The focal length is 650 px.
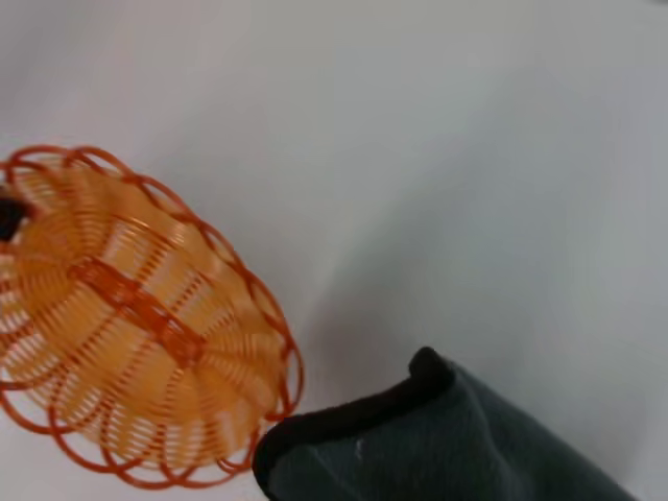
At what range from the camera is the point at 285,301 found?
350mm

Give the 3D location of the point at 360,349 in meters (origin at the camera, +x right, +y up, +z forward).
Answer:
(0.023, -0.055, 0.340)

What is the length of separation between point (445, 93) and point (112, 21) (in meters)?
0.22

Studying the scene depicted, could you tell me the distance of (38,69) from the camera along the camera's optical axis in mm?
421

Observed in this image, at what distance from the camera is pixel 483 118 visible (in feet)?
1.17

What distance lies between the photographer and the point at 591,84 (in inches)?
13.95

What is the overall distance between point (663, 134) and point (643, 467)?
17.0 cm

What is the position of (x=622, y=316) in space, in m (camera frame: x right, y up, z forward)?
(0.153, -0.036, 0.327)

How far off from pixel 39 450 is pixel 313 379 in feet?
0.50

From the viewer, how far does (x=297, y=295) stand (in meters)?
0.35

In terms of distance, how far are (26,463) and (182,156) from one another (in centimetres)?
18.8

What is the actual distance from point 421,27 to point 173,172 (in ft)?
0.54

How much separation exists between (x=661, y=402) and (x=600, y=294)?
5.8cm

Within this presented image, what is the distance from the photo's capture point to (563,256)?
1.105 ft

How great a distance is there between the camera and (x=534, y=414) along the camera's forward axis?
323mm

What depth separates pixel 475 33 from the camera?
369 millimetres

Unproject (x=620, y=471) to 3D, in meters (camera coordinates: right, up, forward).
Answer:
(0.145, -0.109, 0.312)

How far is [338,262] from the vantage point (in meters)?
0.35
